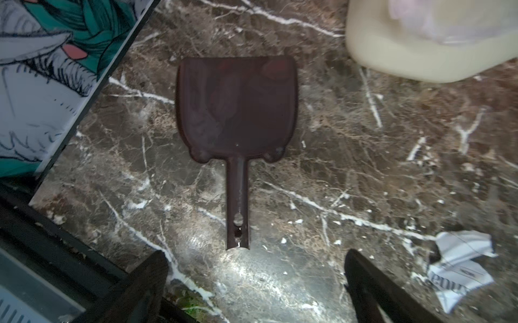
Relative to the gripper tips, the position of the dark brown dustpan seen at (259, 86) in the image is higher.
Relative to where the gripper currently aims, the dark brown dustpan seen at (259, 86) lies 1 cm right and 5 cm up.
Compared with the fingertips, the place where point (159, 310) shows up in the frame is lower.
